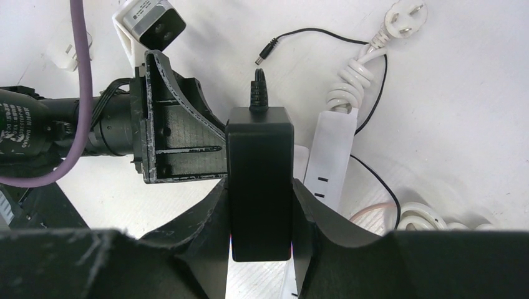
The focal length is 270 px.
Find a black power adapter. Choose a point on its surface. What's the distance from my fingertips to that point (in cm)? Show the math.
Where the fingertips would meet: pixel (263, 179), depth ≈ 14.9 cm
Black power adapter: pixel (260, 168), depth ≈ 12.0 cm
Forward = object depth - fingertip depth = 12.0 - 14.9 = -2.9 cm
Right of the fingertips ≈ -0.1 cm
Down from the fingertips ≈ -0.8 cm
Straight-line distance = √(forward² + right² + down²) = √((-2.9)² + (-0.1)² + (-0.8)²) = 3.0 cm
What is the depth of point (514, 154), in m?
0.241
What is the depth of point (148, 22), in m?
0.204
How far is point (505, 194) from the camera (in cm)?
24.2
